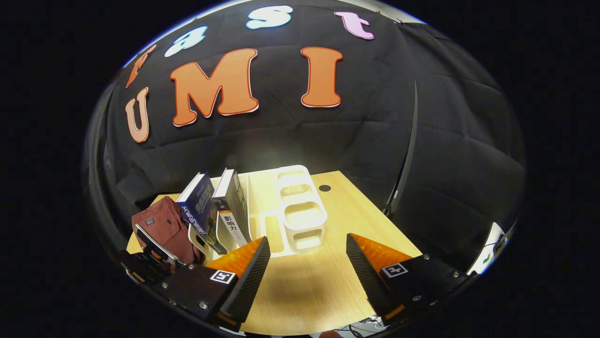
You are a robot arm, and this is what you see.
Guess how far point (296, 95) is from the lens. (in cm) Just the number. 48.0
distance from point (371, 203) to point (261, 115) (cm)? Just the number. 55.7
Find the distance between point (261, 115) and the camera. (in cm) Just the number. 49.9
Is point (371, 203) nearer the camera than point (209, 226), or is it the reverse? point (209, 226)
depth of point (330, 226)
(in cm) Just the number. 44.3
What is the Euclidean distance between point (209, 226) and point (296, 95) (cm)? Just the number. 55.1
